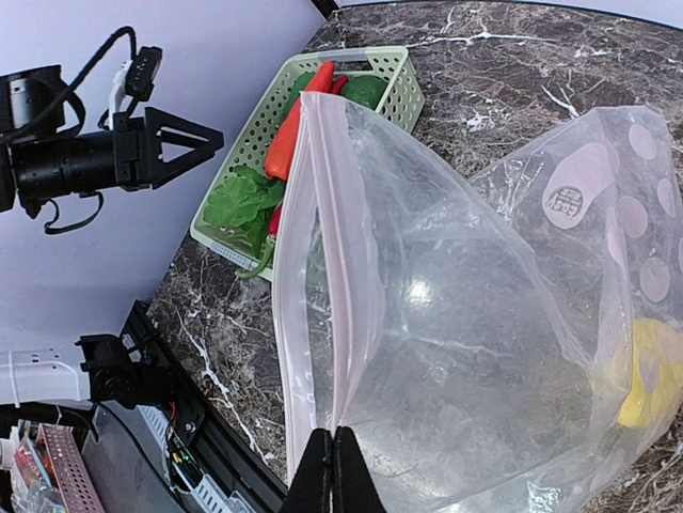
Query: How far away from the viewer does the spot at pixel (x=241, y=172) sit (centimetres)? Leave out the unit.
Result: 37.7
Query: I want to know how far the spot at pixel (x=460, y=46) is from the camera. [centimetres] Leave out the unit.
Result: 42.7
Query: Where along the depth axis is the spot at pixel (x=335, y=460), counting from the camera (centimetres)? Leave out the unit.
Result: 7.7
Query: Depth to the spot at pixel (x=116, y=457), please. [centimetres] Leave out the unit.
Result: 51.7
